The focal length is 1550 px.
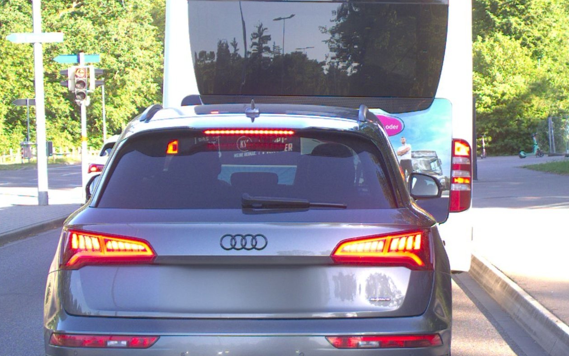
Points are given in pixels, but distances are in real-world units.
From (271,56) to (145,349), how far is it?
610 centimetres

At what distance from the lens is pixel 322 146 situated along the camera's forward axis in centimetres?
698

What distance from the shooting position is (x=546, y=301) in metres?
12.4

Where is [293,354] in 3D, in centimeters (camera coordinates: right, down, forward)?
(4, 74, 653)

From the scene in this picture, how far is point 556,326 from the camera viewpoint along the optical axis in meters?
11.2

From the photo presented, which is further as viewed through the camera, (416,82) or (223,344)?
(416,82)

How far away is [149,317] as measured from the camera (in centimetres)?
660

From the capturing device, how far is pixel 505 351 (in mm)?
10723

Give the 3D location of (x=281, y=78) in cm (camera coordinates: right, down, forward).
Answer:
(-2, -79, 1238)

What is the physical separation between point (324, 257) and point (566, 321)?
491 centimetres

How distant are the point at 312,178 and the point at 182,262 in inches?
27.2

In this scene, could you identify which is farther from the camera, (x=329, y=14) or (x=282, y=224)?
(x=329, y=14)

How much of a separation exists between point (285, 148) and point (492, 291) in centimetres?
828

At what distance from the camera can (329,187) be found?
6.70 metres

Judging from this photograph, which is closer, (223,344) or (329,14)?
(223,344)

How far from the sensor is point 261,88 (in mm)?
12361

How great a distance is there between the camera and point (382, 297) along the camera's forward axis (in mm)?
6609

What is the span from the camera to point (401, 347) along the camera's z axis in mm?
6601

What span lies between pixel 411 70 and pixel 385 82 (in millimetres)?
225

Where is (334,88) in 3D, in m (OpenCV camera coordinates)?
(0.39, -0.71, 12.31)

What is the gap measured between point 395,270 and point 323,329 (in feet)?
1.45
